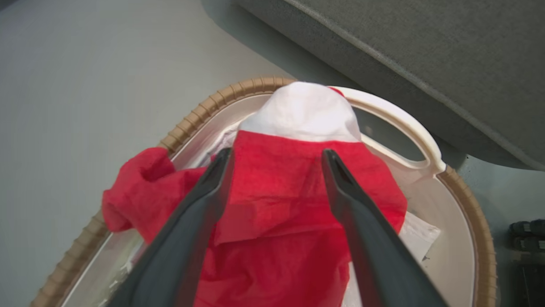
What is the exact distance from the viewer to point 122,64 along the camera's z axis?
30.2 centimetres

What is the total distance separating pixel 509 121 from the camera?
20.2 cm

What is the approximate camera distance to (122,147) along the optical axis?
10.64 inches

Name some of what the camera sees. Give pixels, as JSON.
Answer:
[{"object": "white hump", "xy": [304, 111]}, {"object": "red clothing", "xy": [275, 200]}]

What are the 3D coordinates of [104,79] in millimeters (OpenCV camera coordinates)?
(-235, -104, 291)

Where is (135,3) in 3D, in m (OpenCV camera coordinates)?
(-0.227, -0.248, 0.337)

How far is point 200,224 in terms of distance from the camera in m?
0.071

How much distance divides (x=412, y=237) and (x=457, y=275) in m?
0.042

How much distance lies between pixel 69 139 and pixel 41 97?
0.252 ft

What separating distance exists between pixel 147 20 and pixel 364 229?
0.423 meters

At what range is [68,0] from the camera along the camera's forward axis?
0.315m

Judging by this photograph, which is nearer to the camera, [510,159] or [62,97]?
[510,159]

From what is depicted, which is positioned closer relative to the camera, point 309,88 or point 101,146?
point 309,88

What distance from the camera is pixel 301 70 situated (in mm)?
354

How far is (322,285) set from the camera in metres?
0.142

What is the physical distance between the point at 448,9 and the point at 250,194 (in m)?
0.208

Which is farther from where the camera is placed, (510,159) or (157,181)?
(510,159)

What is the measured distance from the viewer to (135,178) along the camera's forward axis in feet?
0.342
